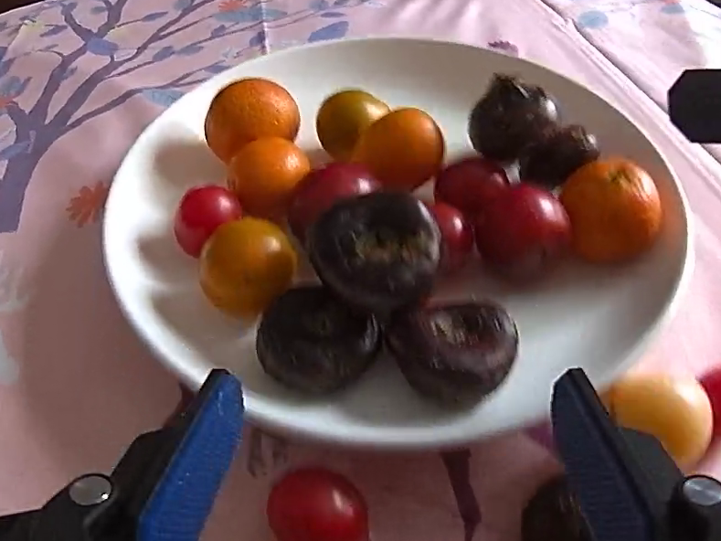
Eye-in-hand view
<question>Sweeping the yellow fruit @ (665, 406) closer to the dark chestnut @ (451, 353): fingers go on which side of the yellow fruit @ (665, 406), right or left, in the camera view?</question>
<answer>right</answer>
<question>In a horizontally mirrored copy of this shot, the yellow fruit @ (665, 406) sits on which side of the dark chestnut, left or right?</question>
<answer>left</answer>
